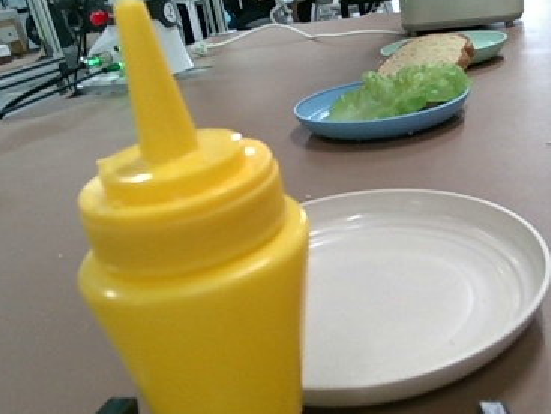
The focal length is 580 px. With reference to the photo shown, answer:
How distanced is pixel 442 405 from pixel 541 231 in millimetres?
166

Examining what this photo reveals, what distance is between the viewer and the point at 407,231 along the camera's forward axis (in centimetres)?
36.5

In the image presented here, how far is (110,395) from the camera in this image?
0.967ft

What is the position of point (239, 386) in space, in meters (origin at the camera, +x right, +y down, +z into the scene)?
(-0.007, 0.034, 0.113)

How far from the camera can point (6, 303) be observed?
0.407 m

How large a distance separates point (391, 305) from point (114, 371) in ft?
0.484

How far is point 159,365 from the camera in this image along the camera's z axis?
109mm

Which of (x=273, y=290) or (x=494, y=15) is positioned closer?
(x=273, y=290)

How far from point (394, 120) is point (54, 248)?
317 mm

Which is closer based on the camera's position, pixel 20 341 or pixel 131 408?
pixel 131 408

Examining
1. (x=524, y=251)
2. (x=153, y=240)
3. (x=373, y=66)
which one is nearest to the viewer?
(x=153, y=240)

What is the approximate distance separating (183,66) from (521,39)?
62.9cm

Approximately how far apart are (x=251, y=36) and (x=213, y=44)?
10.2 centimetres

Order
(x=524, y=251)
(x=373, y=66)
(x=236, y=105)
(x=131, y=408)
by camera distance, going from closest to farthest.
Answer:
(x=131, y=408) < (x=524, y=251) < (x=236, y=105) < (x=373, y=66)

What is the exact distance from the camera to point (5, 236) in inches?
20.66

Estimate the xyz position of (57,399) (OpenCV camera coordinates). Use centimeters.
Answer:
(-10.6, 9.5, 30.0)

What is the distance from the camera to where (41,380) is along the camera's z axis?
31.8 centimetres

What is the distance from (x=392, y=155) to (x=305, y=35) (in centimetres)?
92.7

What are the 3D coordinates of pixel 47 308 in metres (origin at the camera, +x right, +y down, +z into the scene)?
(-0.144, 0.065, 0.392)

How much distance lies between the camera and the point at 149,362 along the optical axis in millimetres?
109

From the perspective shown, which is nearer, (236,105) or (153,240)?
(153,240)

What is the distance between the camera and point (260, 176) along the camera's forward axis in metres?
0.107

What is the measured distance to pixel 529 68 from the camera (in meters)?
0.749
